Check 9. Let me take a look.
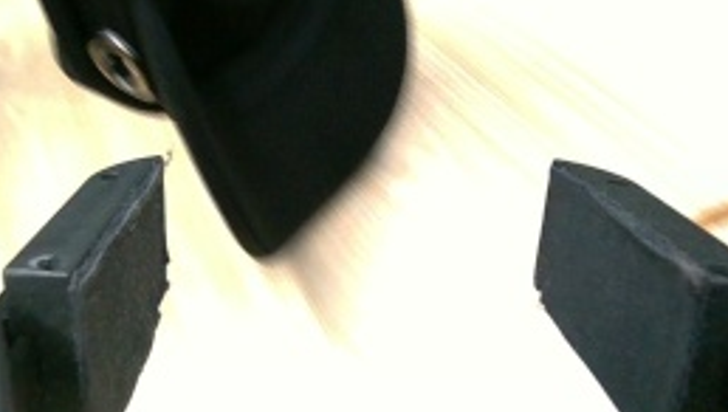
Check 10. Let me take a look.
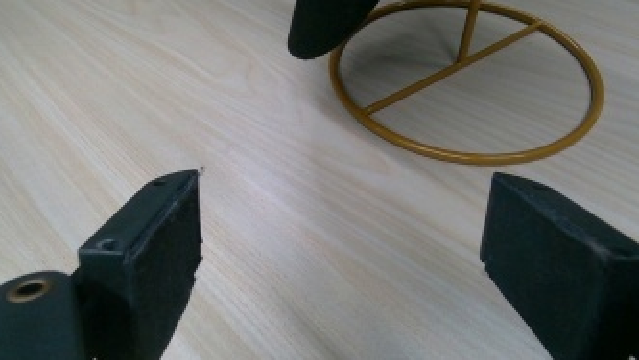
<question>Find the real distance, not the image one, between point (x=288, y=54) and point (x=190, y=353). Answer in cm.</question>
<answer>approximately 19.2cm</answer>
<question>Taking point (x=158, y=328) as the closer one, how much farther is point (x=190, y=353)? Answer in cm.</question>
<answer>approximately 8.5cm</answer>
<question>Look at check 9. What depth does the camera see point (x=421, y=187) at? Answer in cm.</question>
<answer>approximately 31.1cm</answer>
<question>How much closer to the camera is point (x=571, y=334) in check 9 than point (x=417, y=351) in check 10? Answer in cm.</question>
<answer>5.9cm</answer>
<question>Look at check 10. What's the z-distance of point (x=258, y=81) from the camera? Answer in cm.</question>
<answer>approximately 25.8cm</answer>
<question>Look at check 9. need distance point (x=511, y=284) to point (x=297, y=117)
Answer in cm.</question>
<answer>approximately 11.6cm</answer>
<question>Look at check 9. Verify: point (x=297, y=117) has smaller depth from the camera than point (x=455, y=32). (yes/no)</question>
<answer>yes</answer>
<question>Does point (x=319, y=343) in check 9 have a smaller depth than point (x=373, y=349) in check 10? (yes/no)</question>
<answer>no</answer>
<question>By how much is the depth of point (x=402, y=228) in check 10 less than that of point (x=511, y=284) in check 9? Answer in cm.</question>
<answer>8.4cm</answer>
